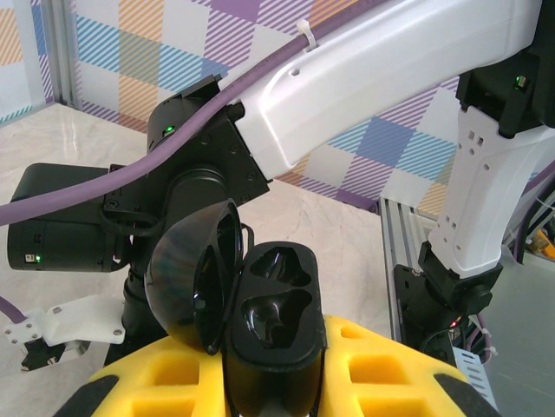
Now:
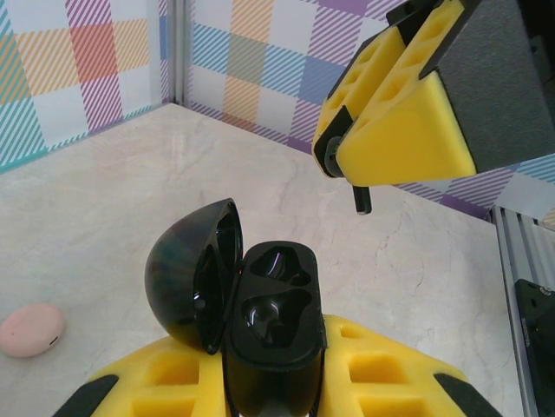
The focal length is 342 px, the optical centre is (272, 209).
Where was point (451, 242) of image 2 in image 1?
[343, 236]
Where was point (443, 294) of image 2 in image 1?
[335, 286]
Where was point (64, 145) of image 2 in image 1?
out of view
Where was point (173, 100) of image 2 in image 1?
[60, 99]
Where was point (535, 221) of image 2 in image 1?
[411, 209]
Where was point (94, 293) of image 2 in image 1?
out of view
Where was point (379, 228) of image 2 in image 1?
[279, 229]
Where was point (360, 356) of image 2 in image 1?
on the gripper
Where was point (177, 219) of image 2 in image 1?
hidden
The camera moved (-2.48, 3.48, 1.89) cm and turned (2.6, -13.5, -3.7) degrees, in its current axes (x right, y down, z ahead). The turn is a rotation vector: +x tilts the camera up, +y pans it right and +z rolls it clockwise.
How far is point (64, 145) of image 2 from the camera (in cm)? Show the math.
Match in image 1: out of view, so can't triangulate
Depth by eye: about 59.0 cm
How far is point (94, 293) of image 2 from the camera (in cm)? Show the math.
Match in image 1: out of view, so can't triangulate
Depth by eye: about 36.0 cm
